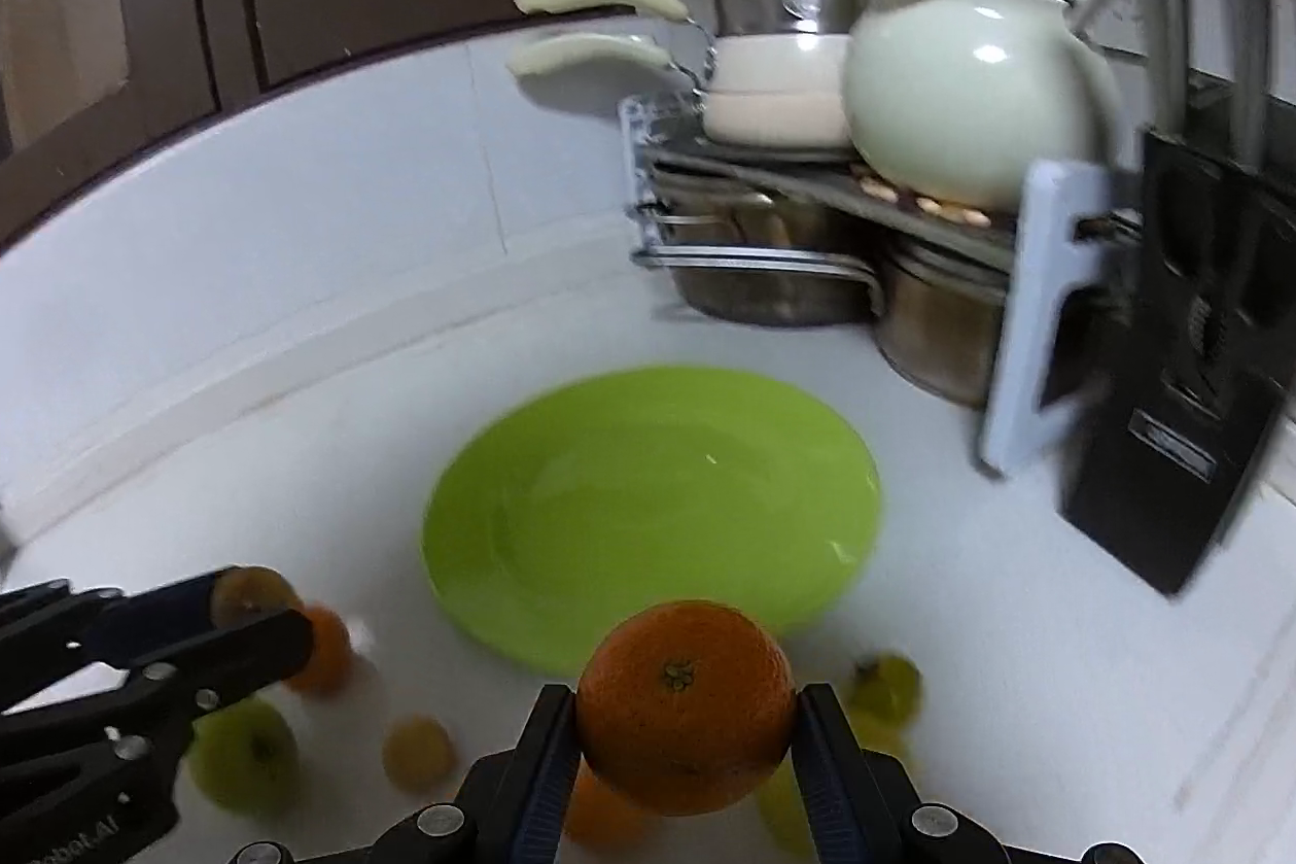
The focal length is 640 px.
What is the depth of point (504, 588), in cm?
26.7
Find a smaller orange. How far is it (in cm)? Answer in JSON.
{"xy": [329, 664], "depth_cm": 23.4}
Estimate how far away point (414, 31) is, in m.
0.391
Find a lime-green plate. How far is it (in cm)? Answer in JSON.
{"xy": [627, 492], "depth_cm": 32.0}
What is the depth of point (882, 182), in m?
0.299
